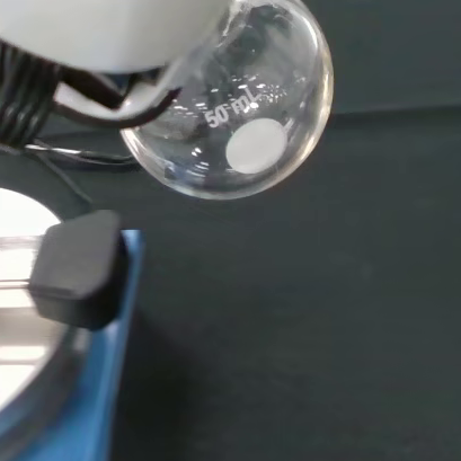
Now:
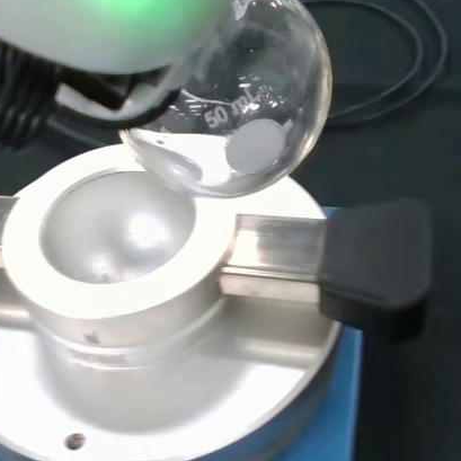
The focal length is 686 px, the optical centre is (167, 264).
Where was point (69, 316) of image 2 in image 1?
out of view
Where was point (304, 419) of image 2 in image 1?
[48, 413]
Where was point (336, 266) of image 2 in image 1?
[43, 271]
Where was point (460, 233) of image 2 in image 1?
[245, 246]
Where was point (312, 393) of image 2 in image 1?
[47, 388]
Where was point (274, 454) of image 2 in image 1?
[22, 448]
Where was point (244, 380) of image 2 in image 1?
out of view
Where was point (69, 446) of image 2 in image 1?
out of view
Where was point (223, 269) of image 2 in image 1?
out of view
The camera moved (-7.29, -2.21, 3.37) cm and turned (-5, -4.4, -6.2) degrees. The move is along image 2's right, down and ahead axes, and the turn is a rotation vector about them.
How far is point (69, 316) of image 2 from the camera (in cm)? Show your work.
In image 1: out of view, so can't triangulate
Estimated depth ~ 20.7 cm
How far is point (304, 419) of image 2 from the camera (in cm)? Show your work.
In image 1: (48, 413)
Lens distortion: small
Without the rotation = (48, 413) rotated by (5, 4.4, 6.2) degrees = (91, 340)
Disparity in x = 91 - 304 = -213 px
Pixels from centre = 91 - 167 = -76 px
Depth = (focal length * move right - pixels from centre * move ahead) / disparity = (686 * (-7.29) - (-76) * 3.37) / (-213) = (-5000.94 - (-256.12)) / (-213) = -4744.82 / (-213) = 22.3 cm
